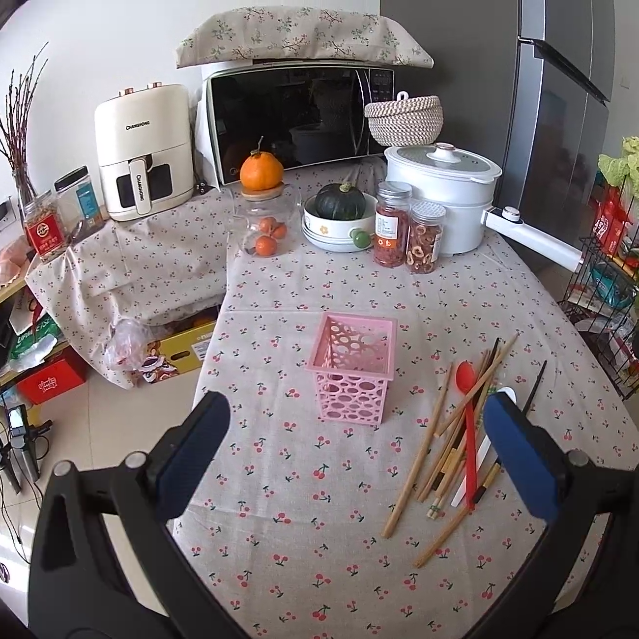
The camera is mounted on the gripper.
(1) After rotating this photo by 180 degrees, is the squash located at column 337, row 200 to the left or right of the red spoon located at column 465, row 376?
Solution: right
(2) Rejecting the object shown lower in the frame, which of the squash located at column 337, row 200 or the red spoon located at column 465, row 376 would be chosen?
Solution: the squash
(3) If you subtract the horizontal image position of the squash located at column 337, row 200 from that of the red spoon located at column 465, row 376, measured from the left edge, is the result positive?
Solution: yes
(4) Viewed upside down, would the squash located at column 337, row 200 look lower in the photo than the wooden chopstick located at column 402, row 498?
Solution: yes
